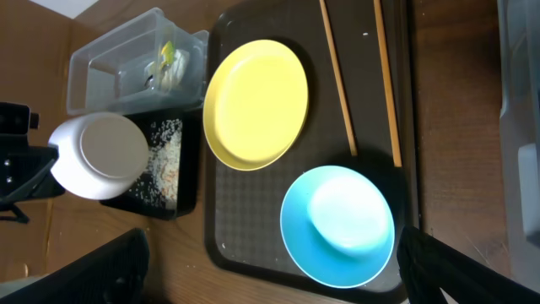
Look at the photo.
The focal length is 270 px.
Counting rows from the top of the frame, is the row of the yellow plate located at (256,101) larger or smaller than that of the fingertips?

smaller

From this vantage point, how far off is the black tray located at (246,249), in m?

0.390

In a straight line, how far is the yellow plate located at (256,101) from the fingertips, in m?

0.324

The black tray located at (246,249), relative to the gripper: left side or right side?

left

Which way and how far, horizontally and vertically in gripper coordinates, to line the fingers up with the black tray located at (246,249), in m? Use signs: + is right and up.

[-0.031, -0.219]

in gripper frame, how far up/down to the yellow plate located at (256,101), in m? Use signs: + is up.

-0.030

